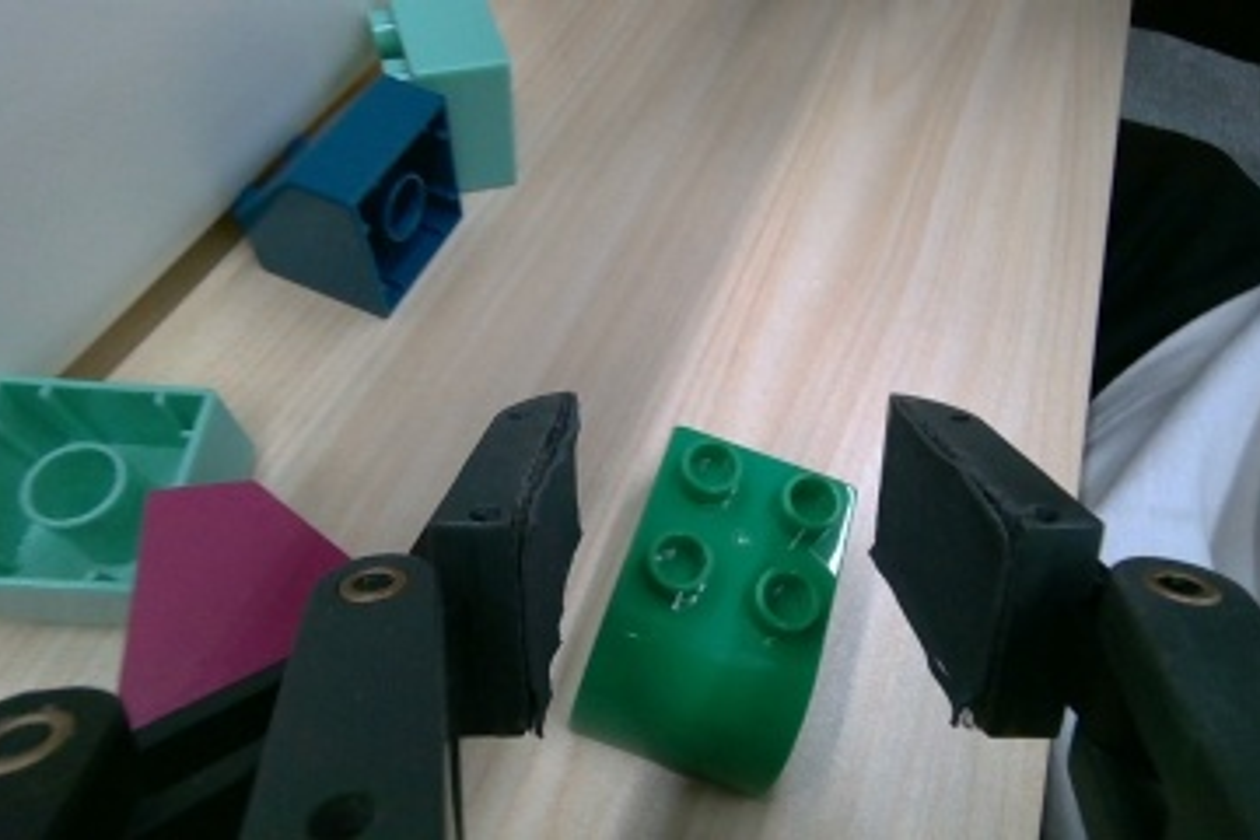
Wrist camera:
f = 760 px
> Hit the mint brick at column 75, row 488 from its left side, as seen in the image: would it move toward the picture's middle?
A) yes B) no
A
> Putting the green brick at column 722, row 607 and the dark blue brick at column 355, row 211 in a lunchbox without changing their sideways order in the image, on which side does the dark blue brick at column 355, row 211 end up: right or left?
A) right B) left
B
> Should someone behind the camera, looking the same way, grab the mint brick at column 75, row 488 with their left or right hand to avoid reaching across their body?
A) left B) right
A
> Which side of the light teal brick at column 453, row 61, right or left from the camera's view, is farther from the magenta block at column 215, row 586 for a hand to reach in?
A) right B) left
A
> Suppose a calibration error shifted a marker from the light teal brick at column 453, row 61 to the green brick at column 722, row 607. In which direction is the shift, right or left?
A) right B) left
A
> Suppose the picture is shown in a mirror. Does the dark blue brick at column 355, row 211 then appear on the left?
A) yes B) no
B
